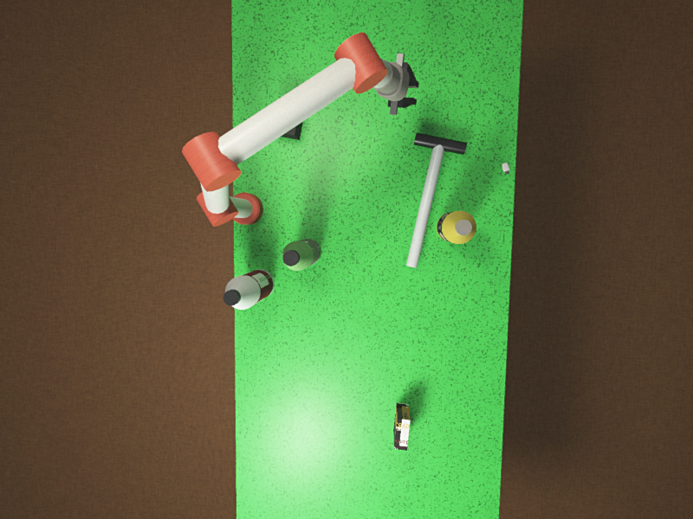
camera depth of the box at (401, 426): 36 inches
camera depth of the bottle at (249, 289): 33 inches
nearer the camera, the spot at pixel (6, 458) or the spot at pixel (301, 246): the spot at pixel (301, 246)
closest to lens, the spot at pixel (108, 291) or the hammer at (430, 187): the hammer at (430, 187)
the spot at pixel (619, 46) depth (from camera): 65 inches
